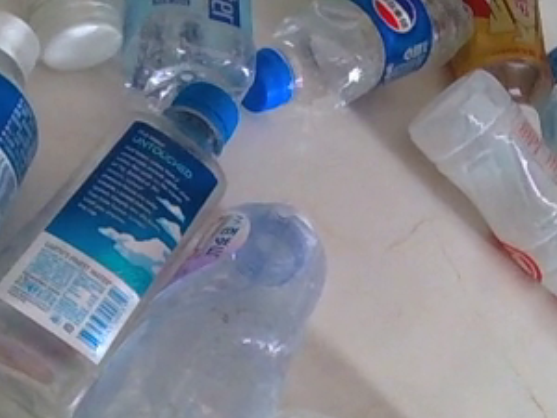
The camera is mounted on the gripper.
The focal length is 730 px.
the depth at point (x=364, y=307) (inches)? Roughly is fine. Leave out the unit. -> 14
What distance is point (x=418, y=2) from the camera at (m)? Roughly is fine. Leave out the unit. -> 0.40
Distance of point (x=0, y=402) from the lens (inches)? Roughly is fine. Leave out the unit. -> 10
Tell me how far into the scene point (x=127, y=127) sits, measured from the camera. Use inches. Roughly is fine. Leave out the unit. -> 11
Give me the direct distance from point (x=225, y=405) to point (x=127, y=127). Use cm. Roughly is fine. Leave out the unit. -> 12
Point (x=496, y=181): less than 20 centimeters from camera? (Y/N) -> N
